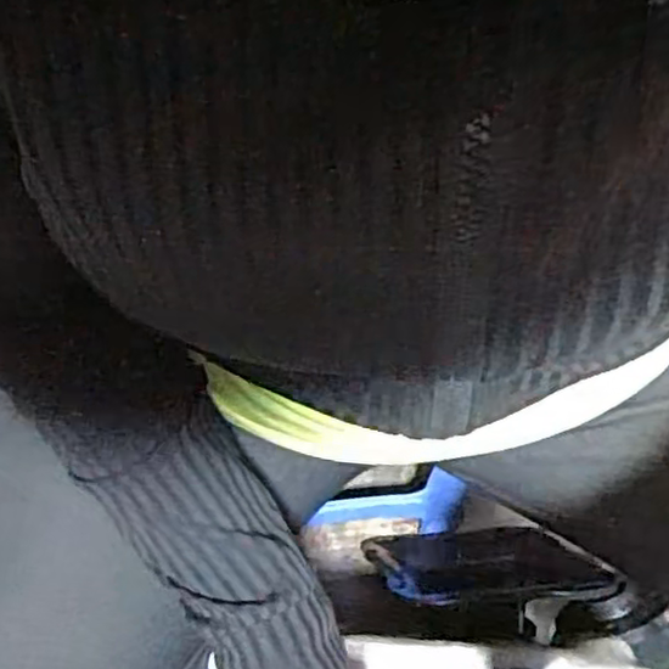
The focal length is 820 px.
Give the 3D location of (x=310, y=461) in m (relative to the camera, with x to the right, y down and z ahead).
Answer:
(-0.015, 0.078, 0.494)

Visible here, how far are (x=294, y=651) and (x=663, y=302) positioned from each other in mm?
223

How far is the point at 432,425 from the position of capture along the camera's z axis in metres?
0.38

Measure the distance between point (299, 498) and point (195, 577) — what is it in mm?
120

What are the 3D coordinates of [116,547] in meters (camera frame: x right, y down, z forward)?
(-0.108, 0.106, 0.386)

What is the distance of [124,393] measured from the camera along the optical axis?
382mm

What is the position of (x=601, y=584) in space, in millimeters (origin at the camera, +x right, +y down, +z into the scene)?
(216, 207, 686)

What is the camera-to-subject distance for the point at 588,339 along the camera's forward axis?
280mm

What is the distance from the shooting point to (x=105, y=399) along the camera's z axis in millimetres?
380

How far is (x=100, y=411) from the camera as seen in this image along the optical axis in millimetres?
378

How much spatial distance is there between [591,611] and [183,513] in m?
0.44

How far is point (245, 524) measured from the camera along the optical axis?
1.279ft

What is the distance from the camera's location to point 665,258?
25.1 cm

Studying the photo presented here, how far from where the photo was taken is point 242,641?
37.2 centimetres

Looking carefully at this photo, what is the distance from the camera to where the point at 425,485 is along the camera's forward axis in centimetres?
76.2

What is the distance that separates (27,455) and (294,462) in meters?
0.16
